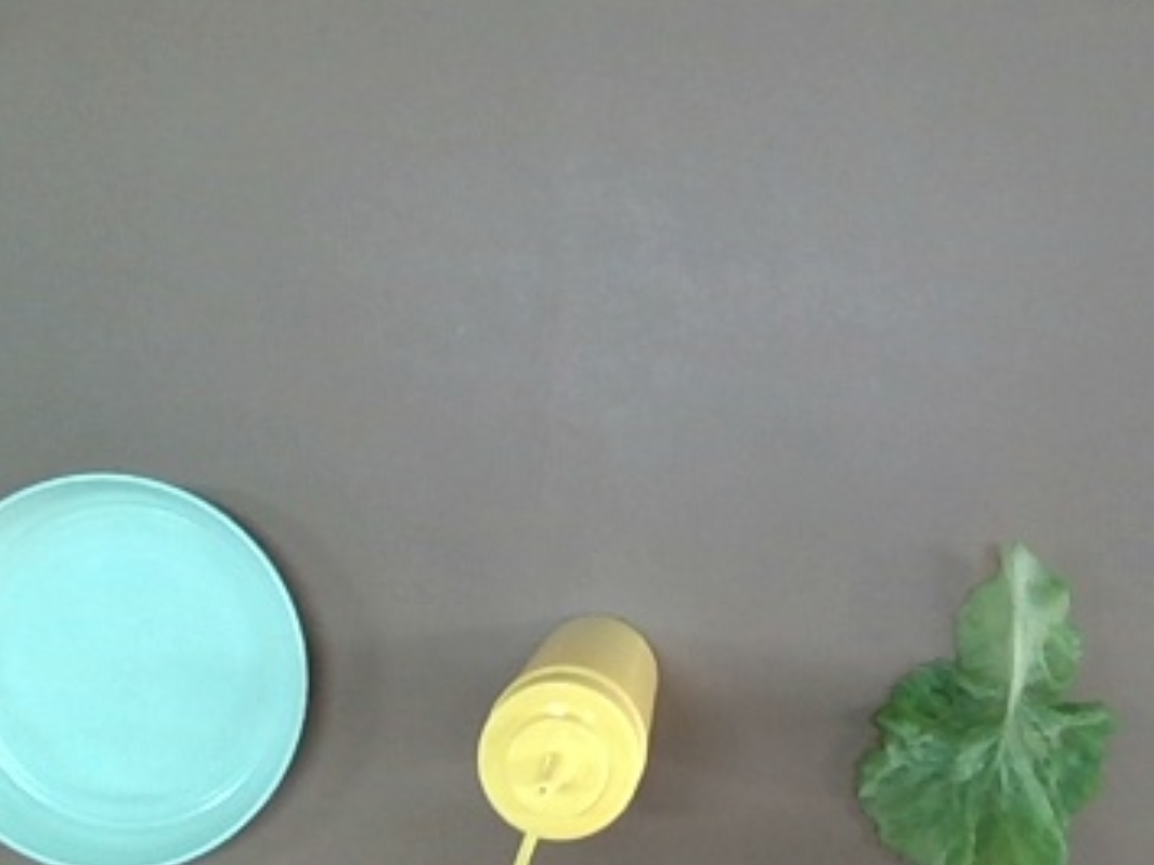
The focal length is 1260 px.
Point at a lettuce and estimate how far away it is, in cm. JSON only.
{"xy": [989, 752], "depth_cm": 61.4}
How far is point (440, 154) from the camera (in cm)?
62.3
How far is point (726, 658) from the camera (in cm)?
63.0
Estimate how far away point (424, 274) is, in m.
0.63
